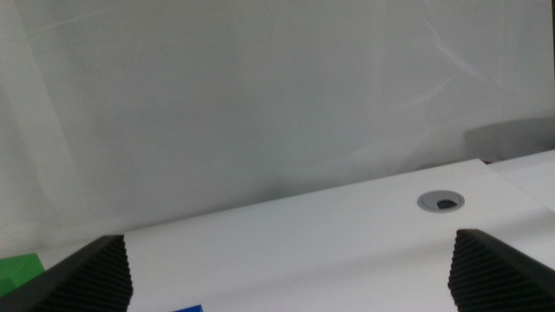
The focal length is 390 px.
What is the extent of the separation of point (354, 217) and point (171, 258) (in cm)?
25.1

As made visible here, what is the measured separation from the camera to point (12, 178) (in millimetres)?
580

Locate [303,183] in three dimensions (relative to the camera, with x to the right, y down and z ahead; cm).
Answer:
(4.2, 4.6, 63.9)

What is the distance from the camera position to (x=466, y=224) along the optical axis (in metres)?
0.475

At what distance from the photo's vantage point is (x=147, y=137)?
57.4 centimetres

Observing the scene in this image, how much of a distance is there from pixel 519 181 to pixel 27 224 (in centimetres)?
74.1

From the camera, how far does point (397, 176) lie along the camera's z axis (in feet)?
2.018

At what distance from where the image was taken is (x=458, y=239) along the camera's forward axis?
0.383 feet

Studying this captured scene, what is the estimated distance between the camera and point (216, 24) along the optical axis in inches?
20.96

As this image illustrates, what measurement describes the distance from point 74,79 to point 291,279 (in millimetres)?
389

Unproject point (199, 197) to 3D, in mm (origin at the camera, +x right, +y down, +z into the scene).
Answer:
(-122, 66, 620)

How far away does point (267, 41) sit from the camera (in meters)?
0.550

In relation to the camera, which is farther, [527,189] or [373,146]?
[373,146]

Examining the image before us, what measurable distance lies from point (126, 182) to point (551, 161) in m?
0.654

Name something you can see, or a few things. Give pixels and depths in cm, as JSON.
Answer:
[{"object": "round grommet", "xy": [441, 201], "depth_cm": 53.1}]

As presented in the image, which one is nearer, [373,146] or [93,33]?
[93,33]

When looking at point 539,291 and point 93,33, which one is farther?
point 93,33

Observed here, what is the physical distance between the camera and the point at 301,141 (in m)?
0.613
